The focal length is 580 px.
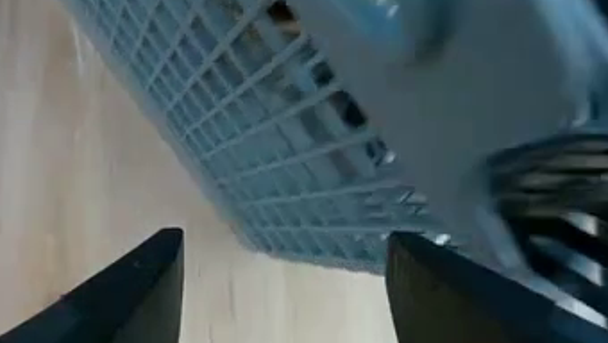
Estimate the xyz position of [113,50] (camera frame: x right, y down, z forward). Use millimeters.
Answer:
(-77, -48, 223)

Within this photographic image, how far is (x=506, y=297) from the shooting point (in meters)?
0.081

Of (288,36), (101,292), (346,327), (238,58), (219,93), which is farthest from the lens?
(346,327)

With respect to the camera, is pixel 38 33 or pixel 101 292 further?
pixel 38 33

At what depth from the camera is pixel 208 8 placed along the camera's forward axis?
0.466 feet

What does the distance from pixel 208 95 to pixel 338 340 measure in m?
0.145

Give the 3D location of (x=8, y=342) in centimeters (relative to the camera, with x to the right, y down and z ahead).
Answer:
(-3.3, 1.9, 6.0)

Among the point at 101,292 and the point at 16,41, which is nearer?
the point at 101,292

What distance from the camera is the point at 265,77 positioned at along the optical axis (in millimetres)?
145

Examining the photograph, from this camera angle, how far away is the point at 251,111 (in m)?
0.164

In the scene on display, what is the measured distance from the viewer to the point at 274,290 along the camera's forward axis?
262 mm

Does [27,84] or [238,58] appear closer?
[238,58]

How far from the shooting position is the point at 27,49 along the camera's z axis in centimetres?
22.6

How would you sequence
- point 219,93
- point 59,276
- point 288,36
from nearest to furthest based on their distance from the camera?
point 288,36 → point 219,93 → point 59,276

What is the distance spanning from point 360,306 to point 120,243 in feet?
0.380

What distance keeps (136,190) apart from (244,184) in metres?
0.059

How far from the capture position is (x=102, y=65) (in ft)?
0.783

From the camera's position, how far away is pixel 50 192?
8.83 inches

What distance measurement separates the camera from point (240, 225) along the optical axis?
24.3cm

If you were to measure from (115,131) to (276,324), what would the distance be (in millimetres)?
111

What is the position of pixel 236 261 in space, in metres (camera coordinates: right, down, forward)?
(-0.030, 0.040, 0.256)

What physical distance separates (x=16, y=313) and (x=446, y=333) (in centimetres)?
19.2
